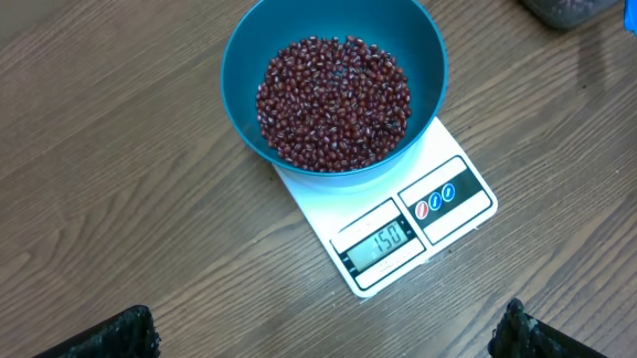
- Along the approach vector, what's the offset from the TCP to the blue bowl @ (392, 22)?
[A] 0.262 m
[B] 0.559 m
[C] 2.531 m
[D] 1.189 m
- [A]
- How far apart sideways are the gripper tips and the blue bowl, and in what direction?
[A] left: 0.051 m
[B] right: 0.051 m
- [B]
- Tell me which way, left or right, the TCP should go for the white scale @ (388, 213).
[A] right
[B] left
- [A]
- How far forward must the end effector still travel before its fingertips draw even with the white scale?
[A] 0.389 m
[B] 0.211 m
[C] 0.115 m
- [B]
- For the gripper to line up with the blue bowl, what vertical move in the gripper's frame is needed?
[A] down: 0.074 m
[B] up: 0.074 m
- [B]
